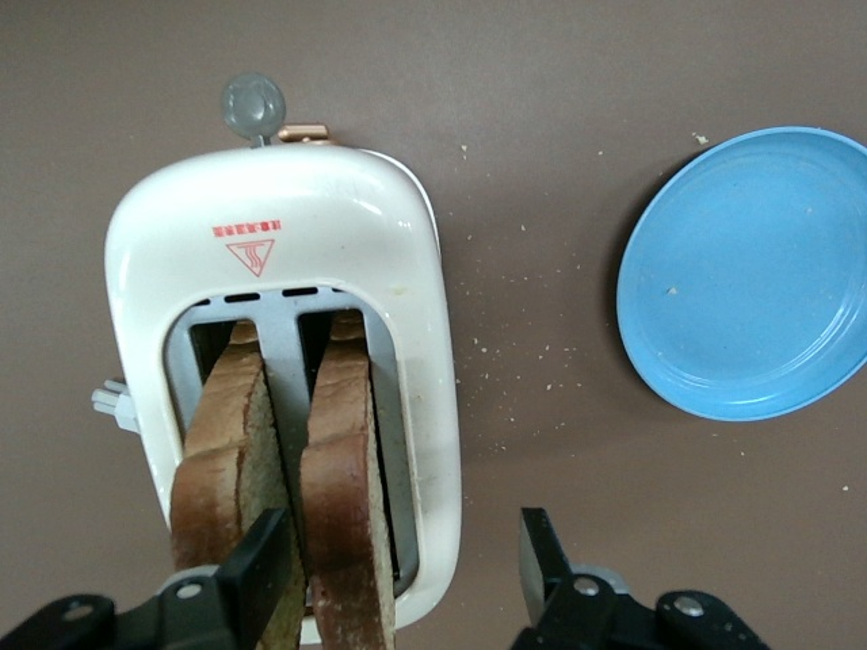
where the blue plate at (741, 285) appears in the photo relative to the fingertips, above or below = above
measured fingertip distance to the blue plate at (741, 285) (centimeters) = 31.5
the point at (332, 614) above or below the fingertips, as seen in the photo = below
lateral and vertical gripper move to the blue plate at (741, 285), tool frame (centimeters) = 22.3 right; 7.6 up
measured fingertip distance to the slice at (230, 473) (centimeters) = 5.6
